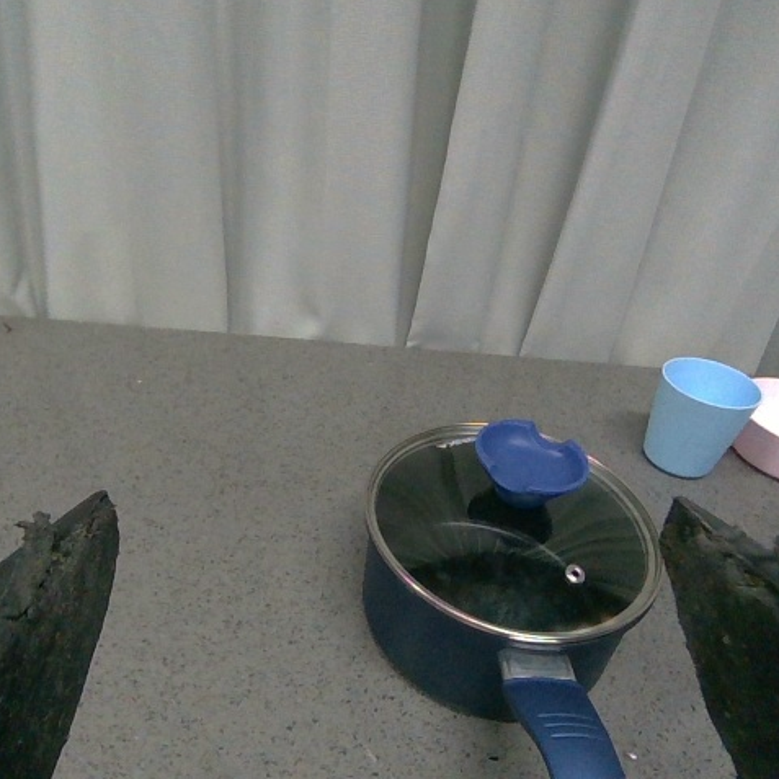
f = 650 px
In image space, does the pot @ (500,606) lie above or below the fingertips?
Below

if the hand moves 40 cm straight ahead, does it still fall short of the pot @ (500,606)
No

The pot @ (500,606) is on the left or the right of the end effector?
Right

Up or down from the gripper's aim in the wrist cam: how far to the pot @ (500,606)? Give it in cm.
18.9 cm down

